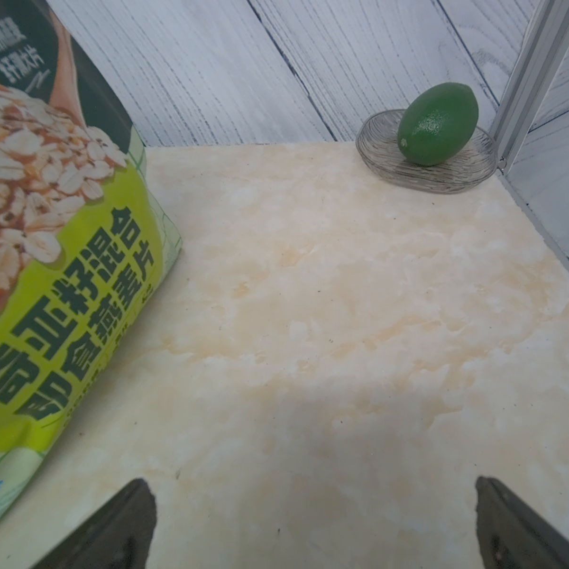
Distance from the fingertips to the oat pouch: 14.5 cm.
